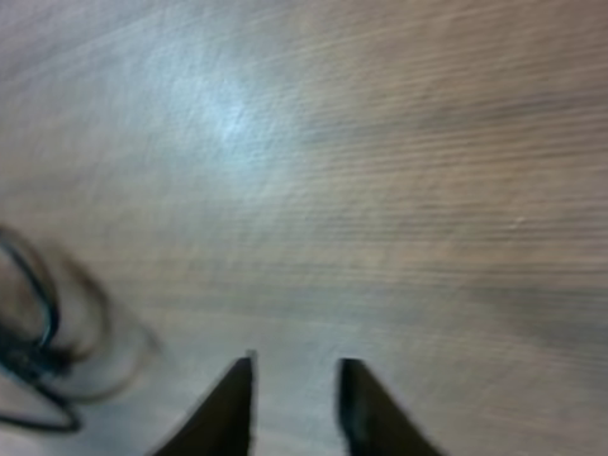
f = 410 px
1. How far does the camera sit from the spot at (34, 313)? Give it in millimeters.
257
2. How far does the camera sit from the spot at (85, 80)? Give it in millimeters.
186
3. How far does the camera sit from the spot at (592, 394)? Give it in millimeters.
132
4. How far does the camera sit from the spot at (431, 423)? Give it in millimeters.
159
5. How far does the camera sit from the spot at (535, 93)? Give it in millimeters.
116
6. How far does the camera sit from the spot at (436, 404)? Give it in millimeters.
156
